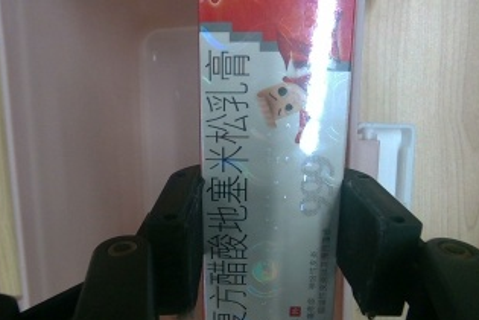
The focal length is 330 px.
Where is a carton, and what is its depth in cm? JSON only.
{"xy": [274, 137], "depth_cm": 8.9}
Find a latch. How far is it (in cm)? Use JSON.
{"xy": [388, 163], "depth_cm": 14.7}
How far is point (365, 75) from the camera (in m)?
0.239
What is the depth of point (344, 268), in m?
0.088
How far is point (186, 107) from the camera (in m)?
0.261
